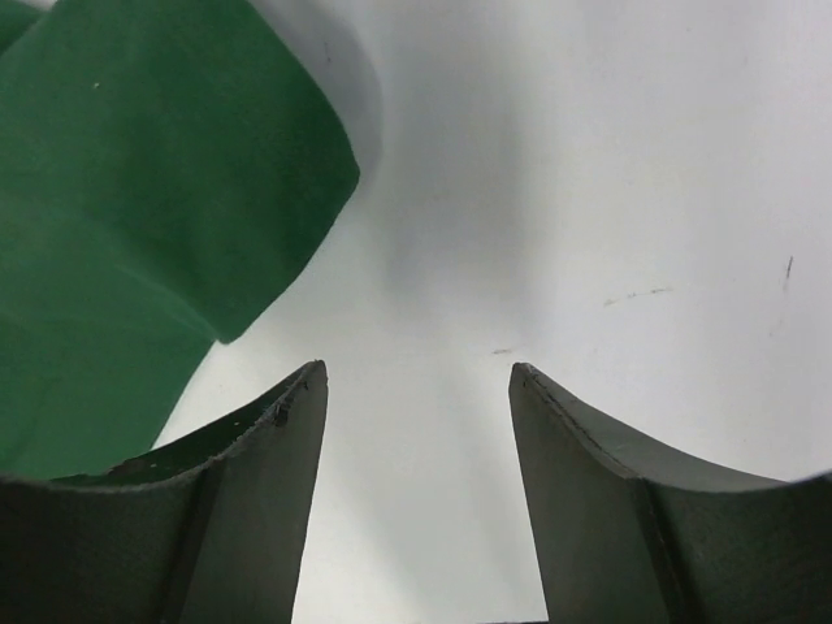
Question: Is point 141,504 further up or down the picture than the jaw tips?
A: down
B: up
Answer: A

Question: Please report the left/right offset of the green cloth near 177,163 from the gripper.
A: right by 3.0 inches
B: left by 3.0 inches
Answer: B

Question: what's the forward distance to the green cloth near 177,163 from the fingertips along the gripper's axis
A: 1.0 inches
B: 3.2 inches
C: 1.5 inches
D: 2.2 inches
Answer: D

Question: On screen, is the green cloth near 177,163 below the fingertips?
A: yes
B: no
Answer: B

